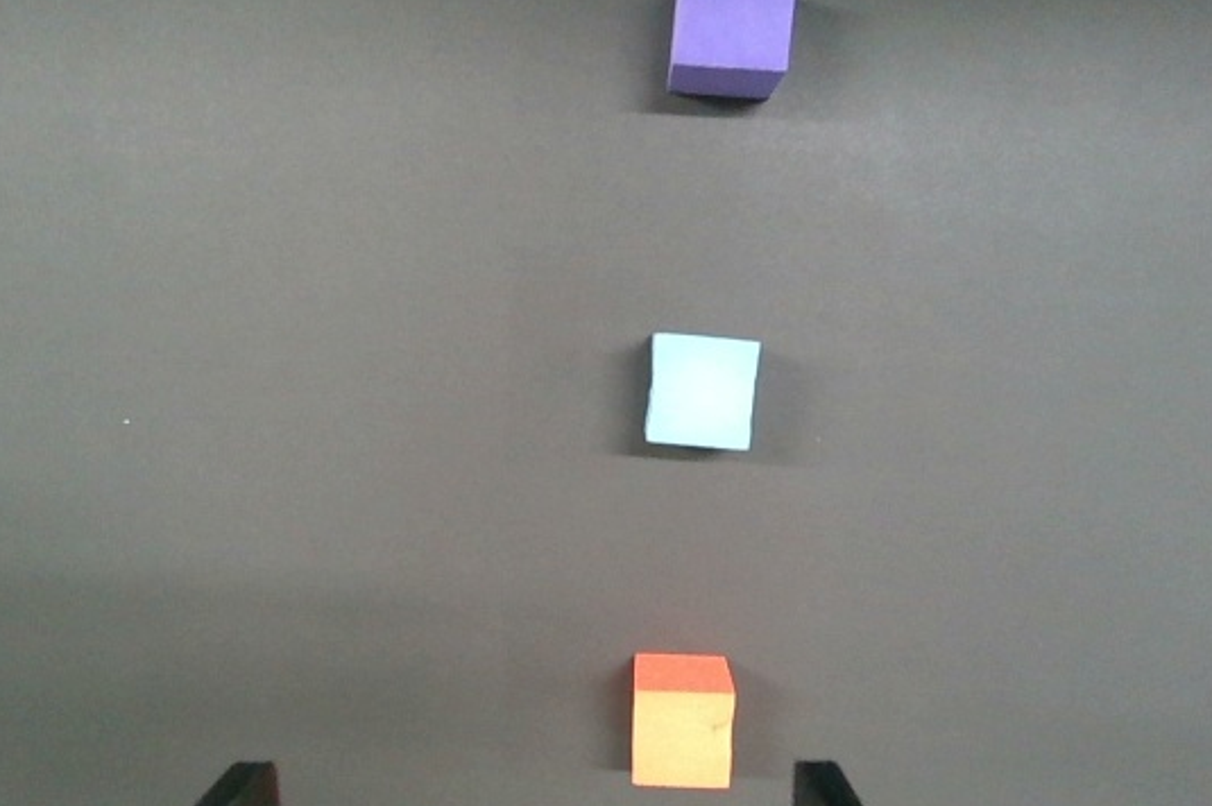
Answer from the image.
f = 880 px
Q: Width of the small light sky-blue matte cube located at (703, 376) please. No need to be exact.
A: 6 cm.
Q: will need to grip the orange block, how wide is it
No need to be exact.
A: 6 cm.
